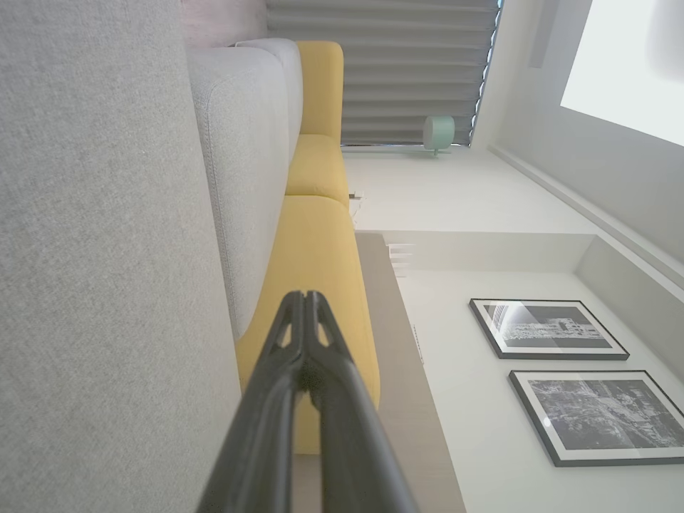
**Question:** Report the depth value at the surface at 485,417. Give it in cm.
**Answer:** 136.2 cm

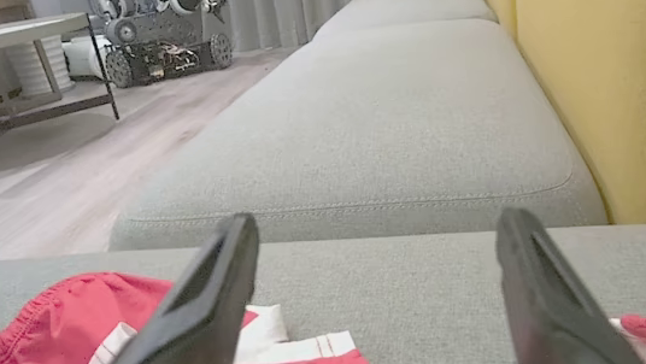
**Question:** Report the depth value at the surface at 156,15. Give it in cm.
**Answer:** 340.9 cm

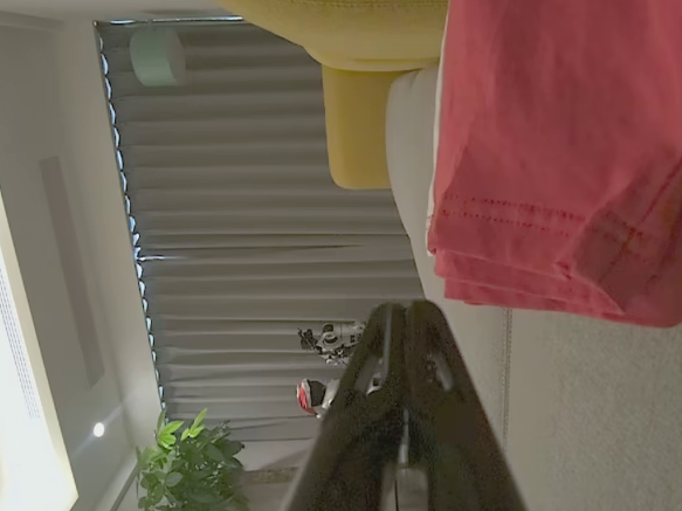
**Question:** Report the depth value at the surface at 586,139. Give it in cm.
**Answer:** 14.6 cm

